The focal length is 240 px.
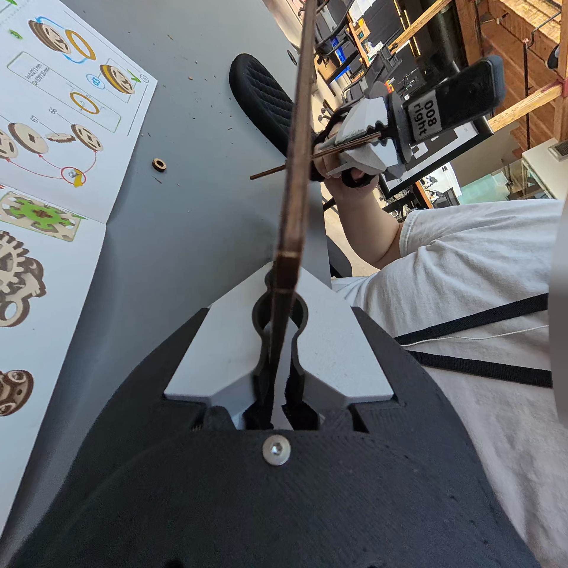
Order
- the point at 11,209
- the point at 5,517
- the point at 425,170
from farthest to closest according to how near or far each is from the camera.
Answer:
the point at 425,170 → the point at 11,209 → the point at 5,517

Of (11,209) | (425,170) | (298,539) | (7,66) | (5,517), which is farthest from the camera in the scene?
(425,170)

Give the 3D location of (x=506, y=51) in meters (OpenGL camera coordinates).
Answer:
(4.208, 4.392, -4.504)

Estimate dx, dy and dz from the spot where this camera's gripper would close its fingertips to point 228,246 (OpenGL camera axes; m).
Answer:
(-0.046, 0.017, -0.048)

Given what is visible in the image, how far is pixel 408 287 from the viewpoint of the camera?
12.52 inches

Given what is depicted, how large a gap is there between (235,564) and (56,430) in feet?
0.34

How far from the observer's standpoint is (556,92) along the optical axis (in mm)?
3825

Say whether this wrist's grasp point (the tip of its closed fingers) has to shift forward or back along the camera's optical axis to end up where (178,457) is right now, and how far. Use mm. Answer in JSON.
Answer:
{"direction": "back", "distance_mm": 104}

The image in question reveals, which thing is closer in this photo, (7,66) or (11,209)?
(11,209)

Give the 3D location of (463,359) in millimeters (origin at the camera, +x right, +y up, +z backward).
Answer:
(190, -80, -252)

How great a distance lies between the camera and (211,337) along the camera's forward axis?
0.271ft

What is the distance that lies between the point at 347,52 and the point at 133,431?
5.22m

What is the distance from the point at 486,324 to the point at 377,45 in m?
5.50

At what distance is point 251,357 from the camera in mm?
75

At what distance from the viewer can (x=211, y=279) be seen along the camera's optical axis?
0.18 metres

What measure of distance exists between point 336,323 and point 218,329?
0.04 m

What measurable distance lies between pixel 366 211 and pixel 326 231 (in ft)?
6.09

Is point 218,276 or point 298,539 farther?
point 218,276

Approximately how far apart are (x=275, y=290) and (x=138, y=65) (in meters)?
0.25

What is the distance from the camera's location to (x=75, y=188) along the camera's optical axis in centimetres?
12.7

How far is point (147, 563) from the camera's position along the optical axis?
0.04 metres

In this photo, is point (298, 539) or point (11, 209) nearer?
point (298, 539)

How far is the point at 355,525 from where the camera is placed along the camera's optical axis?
0.04 metres

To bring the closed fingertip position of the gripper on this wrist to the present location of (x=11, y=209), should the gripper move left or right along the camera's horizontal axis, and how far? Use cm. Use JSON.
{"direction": "left", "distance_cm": 11.2}

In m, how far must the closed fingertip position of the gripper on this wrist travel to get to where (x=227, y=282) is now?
0.06

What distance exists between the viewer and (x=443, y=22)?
4.82m

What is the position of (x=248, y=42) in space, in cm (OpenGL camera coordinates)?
(-5.6, 38.2, -37.7)
